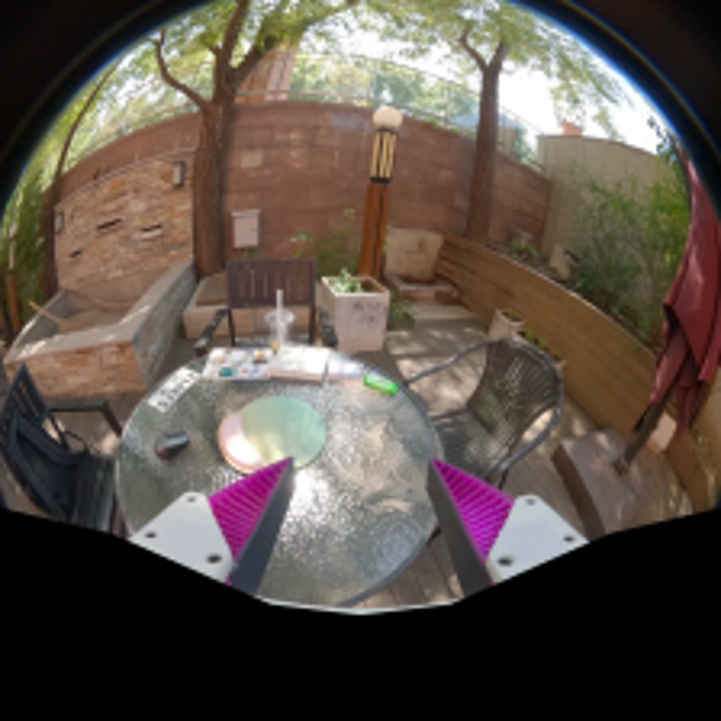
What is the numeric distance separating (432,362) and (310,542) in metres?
2.041

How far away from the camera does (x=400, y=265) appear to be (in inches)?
143.46

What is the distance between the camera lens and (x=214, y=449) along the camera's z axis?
20.96 inches

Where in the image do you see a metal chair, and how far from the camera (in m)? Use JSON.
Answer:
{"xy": [516, 394], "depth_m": 1.029}

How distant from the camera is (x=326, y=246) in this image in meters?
3.289

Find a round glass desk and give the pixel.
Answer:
(323,484)

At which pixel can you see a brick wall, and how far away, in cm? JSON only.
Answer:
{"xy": [307, 178], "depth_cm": 287.2}

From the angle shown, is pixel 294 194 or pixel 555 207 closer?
pixel 294 194

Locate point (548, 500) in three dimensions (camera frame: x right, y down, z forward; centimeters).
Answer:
(110.7, 83.1, 121.5)

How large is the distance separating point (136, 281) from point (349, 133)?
3245 millimetres

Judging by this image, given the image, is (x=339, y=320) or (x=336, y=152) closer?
(x=339, y=320)

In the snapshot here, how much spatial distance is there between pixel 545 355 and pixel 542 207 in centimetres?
484.7

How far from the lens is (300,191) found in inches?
116.07

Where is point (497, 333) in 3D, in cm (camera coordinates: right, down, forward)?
(137.5, -26.8, 260.6)

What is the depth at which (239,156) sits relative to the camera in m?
2.428

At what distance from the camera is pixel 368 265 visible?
244.7cm

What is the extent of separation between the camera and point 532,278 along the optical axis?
7.569 ft

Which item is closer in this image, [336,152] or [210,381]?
[210,381]

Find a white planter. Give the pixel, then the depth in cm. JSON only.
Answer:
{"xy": [355, 310], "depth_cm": 203.1}

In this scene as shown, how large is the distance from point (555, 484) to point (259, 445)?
5.628ft

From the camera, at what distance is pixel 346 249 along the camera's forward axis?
3.365 metres
